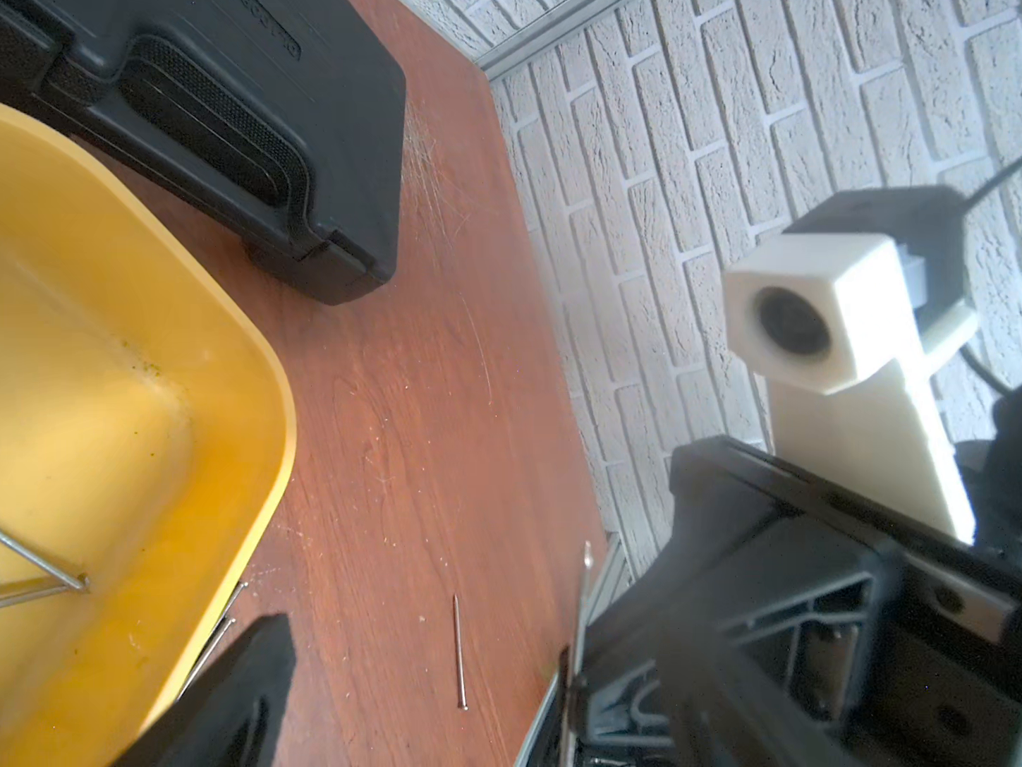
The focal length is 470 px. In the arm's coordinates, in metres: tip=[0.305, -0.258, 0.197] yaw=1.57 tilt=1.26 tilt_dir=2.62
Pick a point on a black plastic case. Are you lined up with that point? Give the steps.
Black plastic case: at (176, 39)
Going straight down, the gripper lands at: (146, 632)
Gap right in the image ~ -0.064 m, ignoring height (the point only appears right of the landing spot because of the viewpoint)
Gap up in the image ~ 0.208 m
Image right, in the arm's axes = (cos(yaw), sin(yaw)) = (cos(1.57), sin(1.57)) = (0.001, 1.000)
Image up, in the arm's axes = (-sin(yaw), cos(yaw)) = (-1.000, 0.001)
Move = gap right * image right + gap up * image up = -0.064 * (0.001, 1.000) + 0.208 * (-1.000, 0.001) = (-0.208, -0.064) m
Goal = tip + move = (0.305, -0.258) + (-0.208, -0.064) = (0.097, -0.322) m
Length of the move = sqrt((-0.208)**2 + (-0.064)**2) = 0.218 m
Lined up (within 0.02 m)? 0.218 >= 0.02, so no
